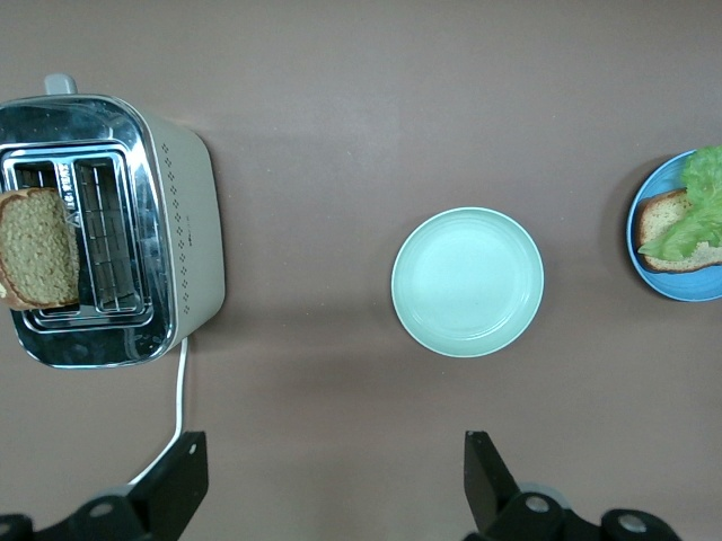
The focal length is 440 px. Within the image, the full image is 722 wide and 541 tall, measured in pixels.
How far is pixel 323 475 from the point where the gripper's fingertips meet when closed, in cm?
51.8

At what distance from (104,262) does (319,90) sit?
32.1 centimetres

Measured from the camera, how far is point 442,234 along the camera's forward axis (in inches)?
22.52

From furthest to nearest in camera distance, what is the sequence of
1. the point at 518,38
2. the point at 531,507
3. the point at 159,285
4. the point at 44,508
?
the point at 44,508 > the point at 518,38 > the point at 159,285 > the point at 531,507

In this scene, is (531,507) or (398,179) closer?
(531,507)

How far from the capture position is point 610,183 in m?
0.57

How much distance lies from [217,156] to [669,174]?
1.908 feet

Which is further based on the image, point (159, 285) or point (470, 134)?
point (470, 134)

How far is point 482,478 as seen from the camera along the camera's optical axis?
12.4 centimetres

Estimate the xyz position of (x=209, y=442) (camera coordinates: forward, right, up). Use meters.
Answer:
(0.618, -0.221, -0.237)

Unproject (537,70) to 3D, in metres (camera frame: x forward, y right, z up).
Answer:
(0.548, 0.218, 0.259)

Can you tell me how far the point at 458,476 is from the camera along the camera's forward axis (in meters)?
0.63

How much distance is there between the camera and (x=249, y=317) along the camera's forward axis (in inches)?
23.28

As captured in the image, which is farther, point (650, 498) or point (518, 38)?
point (650, 498)

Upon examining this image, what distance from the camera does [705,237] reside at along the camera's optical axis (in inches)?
21.57

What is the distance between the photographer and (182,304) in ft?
1.40

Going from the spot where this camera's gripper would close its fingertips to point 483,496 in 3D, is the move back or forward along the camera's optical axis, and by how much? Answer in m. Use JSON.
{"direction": "back", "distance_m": 0.040}

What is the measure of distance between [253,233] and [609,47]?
511 millimetres

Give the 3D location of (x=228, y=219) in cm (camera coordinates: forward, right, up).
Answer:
(57.1, -17.8, 7.4)

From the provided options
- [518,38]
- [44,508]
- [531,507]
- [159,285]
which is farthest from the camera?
[44,508]

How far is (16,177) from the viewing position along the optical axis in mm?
385

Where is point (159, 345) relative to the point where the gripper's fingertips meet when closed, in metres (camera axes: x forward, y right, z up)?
(0.247, -0.184, -0.004)

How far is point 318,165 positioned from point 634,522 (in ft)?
1.71

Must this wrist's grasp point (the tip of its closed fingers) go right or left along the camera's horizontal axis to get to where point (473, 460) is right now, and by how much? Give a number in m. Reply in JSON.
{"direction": "right", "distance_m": 0.044}

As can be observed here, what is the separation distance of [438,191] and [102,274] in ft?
1.29

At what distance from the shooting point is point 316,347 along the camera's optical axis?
0.60 metres

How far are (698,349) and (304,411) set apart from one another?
1.836ft
